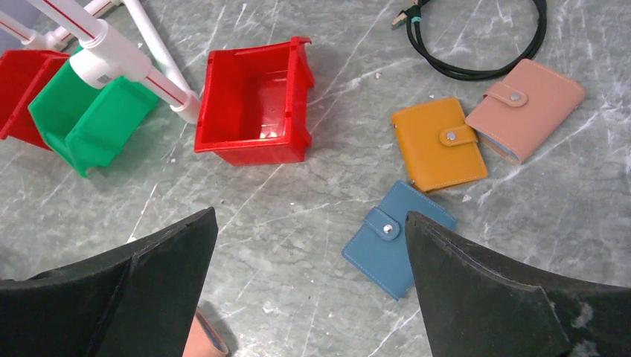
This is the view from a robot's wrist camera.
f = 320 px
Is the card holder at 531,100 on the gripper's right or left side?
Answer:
Easy: right.
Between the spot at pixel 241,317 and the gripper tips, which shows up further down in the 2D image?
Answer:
In the 2D image, the spot at pixel 241,317 appears further down.
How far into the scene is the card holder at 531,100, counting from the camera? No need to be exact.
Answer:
The depth is 0.35 m.
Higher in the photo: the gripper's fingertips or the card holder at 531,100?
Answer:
In the photo, the card holder at 531,100 appears higher than the gripper's fingertips.
